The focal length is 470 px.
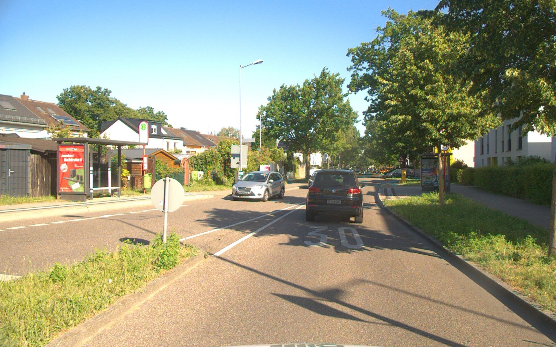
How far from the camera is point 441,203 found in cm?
1813

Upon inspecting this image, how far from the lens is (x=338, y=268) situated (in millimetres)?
7539

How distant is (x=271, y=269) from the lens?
24.3 feet

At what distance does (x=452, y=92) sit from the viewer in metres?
16.1

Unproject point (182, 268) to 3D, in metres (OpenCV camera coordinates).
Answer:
(-1.42, 1.33, 6.67)

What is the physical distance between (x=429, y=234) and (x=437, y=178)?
66.1ft

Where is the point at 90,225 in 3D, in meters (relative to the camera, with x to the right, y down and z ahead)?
(-4.93, 1.35, 12.02)

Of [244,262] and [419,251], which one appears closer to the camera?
[244,262]

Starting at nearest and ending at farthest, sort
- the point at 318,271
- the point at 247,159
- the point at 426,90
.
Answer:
the point at 318,271 < the point at 426,90 < the point at 247,159

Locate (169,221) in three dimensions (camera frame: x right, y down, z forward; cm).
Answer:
(-327, 140, 1352)

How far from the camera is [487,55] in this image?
287 inches

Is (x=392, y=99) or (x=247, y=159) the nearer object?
(x=392, y=99)

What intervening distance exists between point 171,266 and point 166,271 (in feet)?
1.27

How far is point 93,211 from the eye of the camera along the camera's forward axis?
16.0m

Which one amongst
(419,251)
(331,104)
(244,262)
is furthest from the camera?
(331,104)

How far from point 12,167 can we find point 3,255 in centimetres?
1130

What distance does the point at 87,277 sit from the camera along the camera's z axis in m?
5.65

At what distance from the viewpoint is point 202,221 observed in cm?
1377

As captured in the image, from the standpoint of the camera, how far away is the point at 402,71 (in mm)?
17511

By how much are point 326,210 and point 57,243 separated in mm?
7742

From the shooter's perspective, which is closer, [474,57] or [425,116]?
[474,57]

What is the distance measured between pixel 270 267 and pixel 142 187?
1893cm

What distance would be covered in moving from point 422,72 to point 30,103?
43816mm
